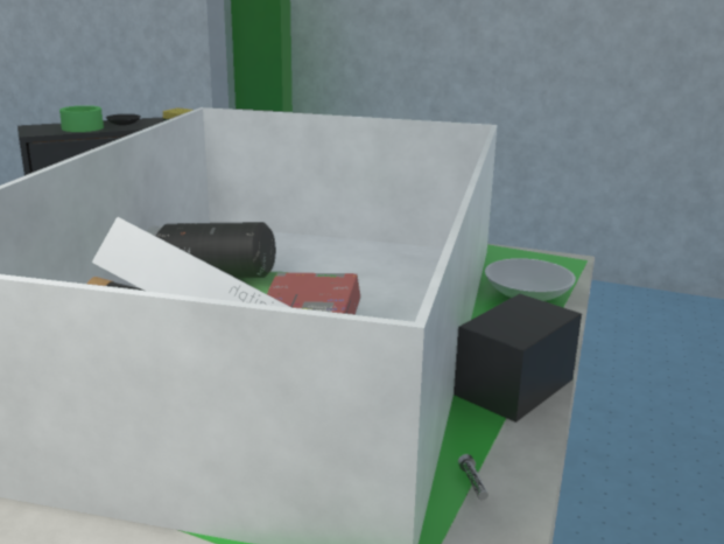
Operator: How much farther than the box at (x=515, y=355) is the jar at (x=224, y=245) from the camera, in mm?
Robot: ~215 millimetres
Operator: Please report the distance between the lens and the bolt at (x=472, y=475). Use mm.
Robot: ~555 millimetres
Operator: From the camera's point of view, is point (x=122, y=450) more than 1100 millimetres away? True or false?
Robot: false
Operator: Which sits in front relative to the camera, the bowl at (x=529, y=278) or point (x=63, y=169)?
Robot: point (x=63, y=169)
